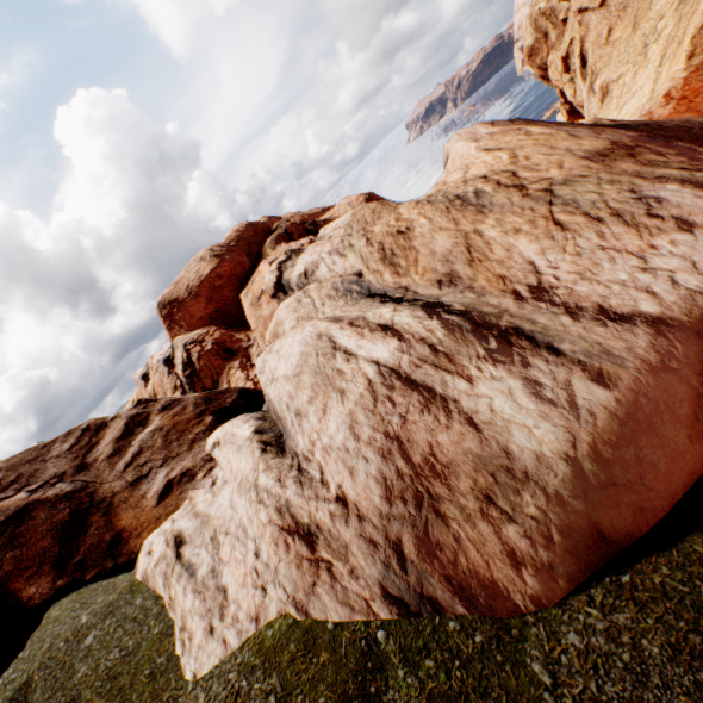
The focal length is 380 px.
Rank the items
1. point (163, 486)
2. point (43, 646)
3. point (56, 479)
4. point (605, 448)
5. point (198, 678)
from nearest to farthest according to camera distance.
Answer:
point (605, 448)
point (198, 678)
point (43, 646)
point (163, 486)
point (56, 479)

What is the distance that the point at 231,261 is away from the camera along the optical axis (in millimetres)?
45494

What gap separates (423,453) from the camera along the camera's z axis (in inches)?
124

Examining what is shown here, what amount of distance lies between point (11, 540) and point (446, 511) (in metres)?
5.90

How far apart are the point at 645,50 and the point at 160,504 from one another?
1470 inches

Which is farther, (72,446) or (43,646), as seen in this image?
(72,446)

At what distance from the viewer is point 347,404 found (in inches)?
141

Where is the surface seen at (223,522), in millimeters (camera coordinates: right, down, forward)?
(-1383, 1848, 4165)

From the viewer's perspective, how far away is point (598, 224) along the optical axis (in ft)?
11.9

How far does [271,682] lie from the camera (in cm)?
288

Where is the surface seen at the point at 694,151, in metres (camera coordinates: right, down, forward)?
(3.64, -2.12, 3.97)

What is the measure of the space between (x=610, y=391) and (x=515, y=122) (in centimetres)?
517

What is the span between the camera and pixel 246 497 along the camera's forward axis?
12.5 ft

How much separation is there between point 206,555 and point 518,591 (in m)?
2.98

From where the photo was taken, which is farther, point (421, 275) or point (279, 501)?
point (421, 275)

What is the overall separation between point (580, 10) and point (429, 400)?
3969cm

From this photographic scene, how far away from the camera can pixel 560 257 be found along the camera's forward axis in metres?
3.66

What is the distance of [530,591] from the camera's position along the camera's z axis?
2.64 meters

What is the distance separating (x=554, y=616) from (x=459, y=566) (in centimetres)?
66

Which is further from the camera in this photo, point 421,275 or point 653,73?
point 653,73

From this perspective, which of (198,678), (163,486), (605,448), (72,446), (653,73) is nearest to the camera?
(605,448)

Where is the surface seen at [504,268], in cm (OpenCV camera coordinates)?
(159, -86, 393)

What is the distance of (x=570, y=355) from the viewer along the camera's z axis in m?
3.14
